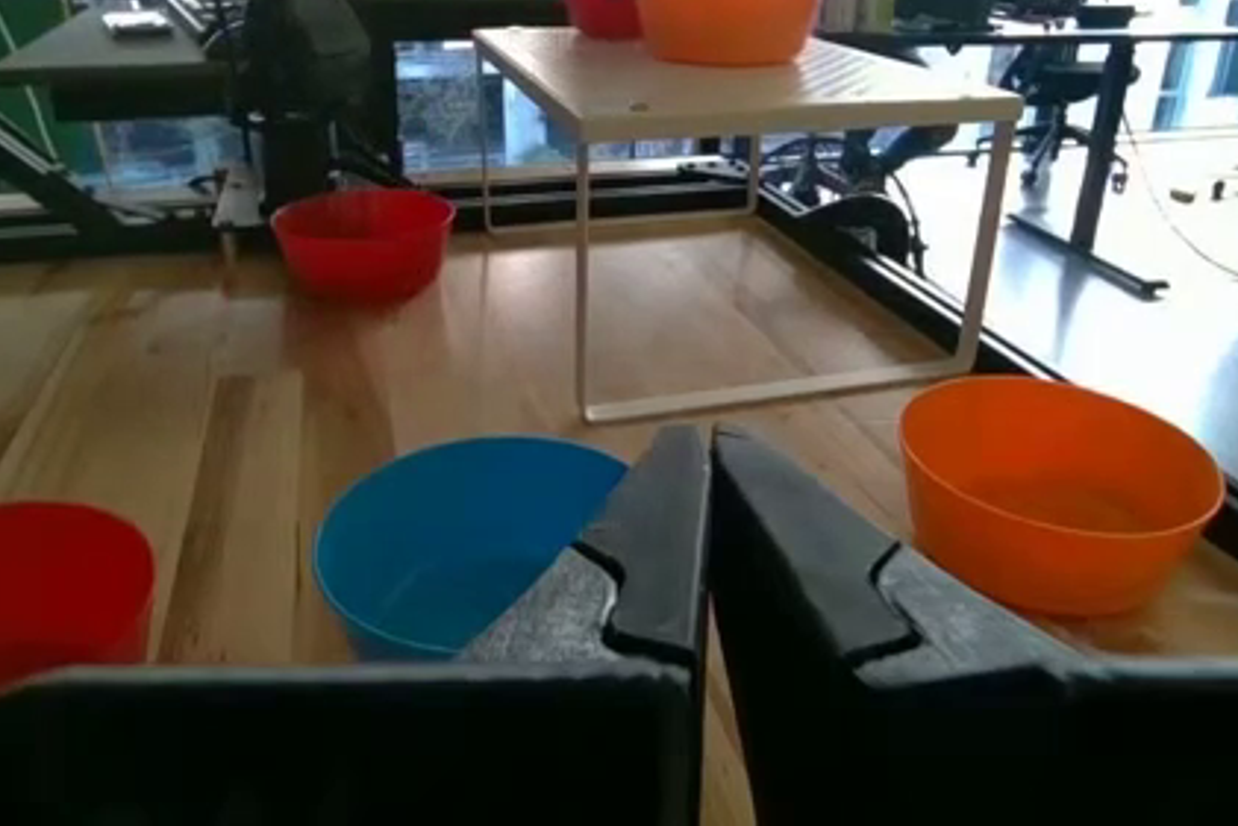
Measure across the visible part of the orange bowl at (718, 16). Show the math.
Physical size ≈ 9.7 cm
Opposite edges: (642, 19), (813, 19)
Apparent size = 813 - 642 = 171 px
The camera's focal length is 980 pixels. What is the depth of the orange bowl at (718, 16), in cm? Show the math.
Distance = focal length * physical size / apparent size = 980 * 9.7 / 171 = 55.6 cm
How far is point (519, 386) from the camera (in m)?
0.52
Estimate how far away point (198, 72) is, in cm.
106.8
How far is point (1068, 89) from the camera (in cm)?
294.6
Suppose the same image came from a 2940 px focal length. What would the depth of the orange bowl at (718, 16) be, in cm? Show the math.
Distance = focal length * physical size / apparent size = 2940 * 9.7 / 171 = 166.8 cm
